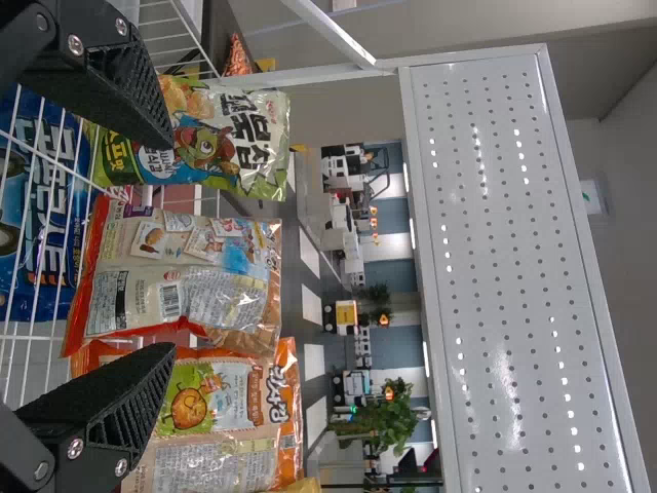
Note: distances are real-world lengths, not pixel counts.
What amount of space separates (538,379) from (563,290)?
0.330 feet

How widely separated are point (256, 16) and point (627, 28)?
166.3 cm

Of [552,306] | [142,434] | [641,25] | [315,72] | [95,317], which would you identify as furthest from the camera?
[641,25]

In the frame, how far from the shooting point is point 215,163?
1.500ft

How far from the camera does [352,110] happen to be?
2224 mm

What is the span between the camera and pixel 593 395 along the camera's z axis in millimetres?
412

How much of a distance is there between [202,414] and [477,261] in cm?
33.0

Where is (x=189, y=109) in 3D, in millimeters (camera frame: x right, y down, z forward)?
(-163, -154, 458)

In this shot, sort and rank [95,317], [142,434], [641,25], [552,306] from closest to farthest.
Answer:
1. [142,434]
2. [95,317]
3. [552,306]
4. [641,25]

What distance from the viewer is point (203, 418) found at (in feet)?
1.260

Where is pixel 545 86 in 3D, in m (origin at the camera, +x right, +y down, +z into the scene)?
(0.268, -0.199, 0.505)

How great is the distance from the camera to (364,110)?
222.9 cm

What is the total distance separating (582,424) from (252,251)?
15.14 inches

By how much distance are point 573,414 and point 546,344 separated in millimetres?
72

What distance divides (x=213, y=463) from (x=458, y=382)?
25.8 cm

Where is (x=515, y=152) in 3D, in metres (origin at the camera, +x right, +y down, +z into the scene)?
(0.219, -0.110, 0.483)

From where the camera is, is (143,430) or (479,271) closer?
(143,430)

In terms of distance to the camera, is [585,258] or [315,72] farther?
[315,72]

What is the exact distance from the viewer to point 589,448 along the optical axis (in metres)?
0.399

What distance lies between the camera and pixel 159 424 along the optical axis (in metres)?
0.369

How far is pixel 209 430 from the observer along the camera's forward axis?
1.260 feet

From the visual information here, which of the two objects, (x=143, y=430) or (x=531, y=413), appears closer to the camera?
(x=143, y=430)

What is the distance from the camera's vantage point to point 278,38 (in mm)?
1905
